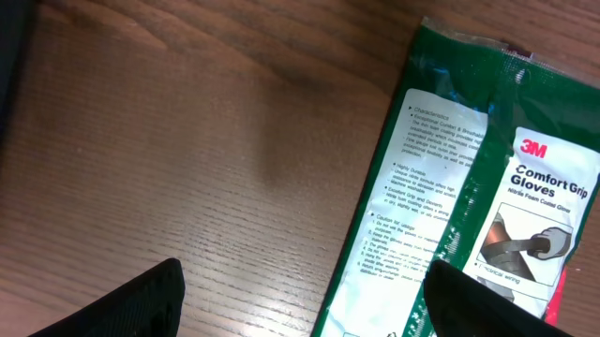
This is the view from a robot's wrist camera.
Q1. So is the packet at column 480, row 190 left of the fingers, or right of them? Answer in a sentence.
A1. The lateral correction needed for the packet is to the right.

Q2. What advance is still needed to bring the fingertips level with the packet? Answer in a sentence.
A2. Along where the gripper points, the separation between its tips and the packet is 8.6 cm.

